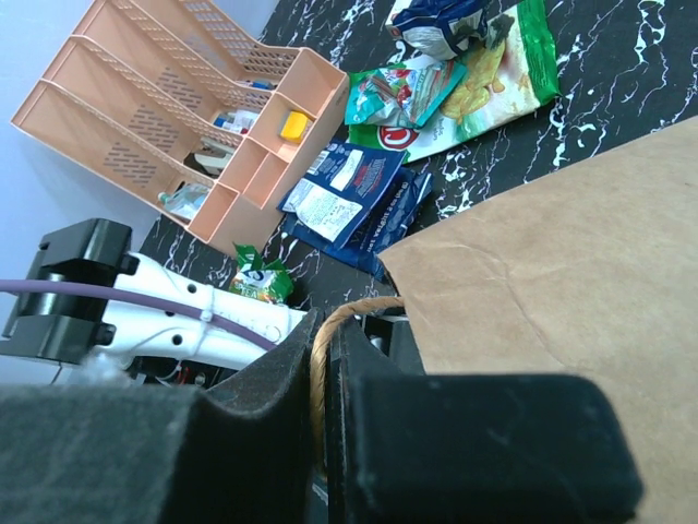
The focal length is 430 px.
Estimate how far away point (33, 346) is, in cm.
24.7
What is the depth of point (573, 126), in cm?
46.9
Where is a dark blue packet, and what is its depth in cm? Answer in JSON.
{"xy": [350, 177], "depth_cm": 56.9}
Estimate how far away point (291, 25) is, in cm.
86.3
